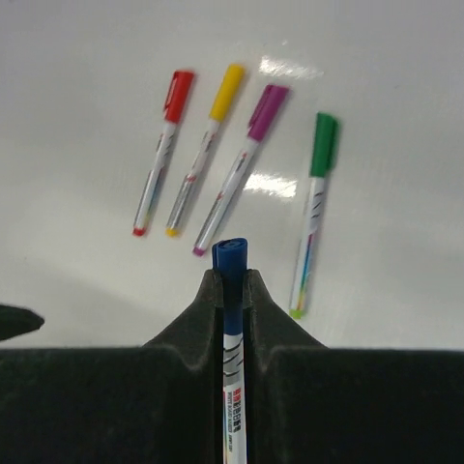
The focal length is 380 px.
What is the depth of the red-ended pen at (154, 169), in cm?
31.2
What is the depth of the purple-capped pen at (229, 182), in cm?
27.9
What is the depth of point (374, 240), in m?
0.244
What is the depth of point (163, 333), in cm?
8.8
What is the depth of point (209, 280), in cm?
12.9
